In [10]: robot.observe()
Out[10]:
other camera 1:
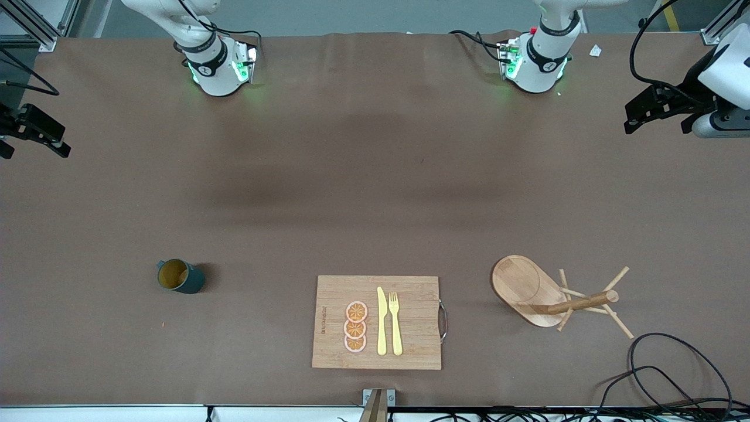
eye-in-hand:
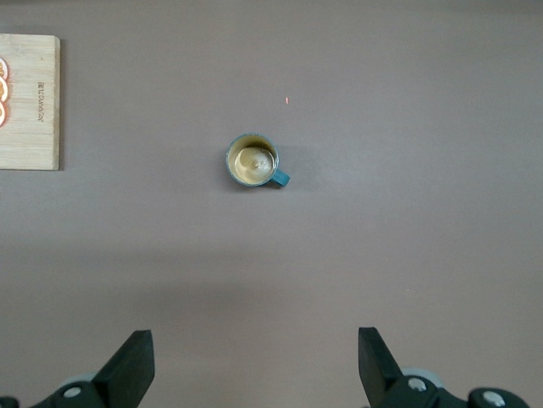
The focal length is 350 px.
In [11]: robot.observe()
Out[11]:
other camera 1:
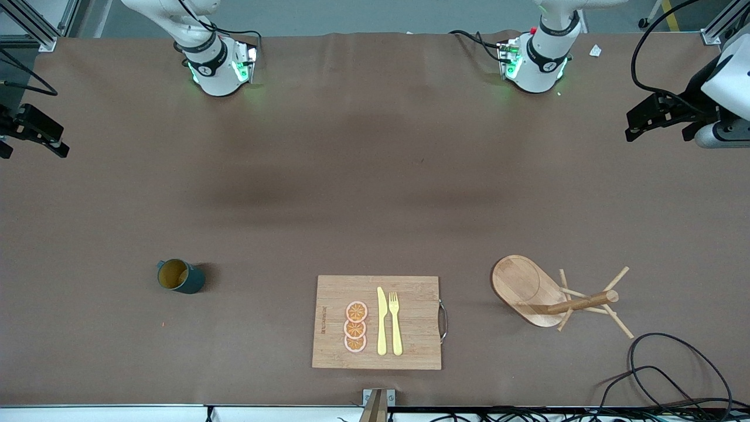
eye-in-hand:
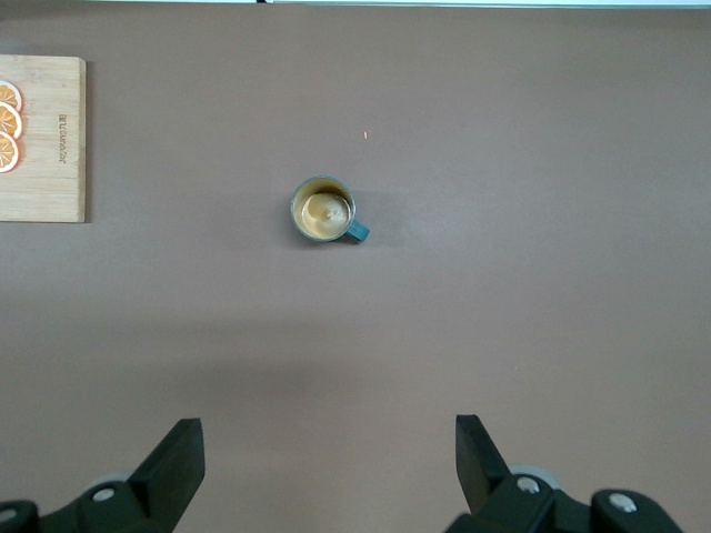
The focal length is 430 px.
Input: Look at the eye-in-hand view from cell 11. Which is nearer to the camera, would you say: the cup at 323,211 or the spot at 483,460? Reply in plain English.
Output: Measured from the camera, the closer of the cup at 323,211 and the spot at 483,460 is the spot at 483,460.
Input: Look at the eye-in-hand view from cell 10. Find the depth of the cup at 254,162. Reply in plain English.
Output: The z-distance from the camera to the cup at 254,162 is 0.639 meters.
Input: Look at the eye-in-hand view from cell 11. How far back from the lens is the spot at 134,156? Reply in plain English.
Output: The spot at 134,156 has a depth from the camera of 0.636 meters.
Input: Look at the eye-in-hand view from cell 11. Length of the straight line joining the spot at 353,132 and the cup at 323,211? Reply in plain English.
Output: The Euclidean distance from the spot at 353,132 to the cup at 323,211 measures 0.126 meters.
